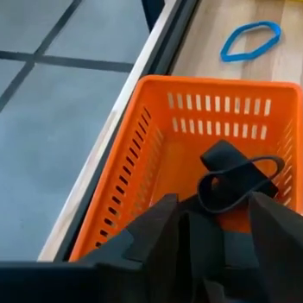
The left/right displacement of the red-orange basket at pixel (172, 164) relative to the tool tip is 2.6 centimeters left.
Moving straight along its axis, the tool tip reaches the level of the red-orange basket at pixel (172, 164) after 11.4 centimeters.
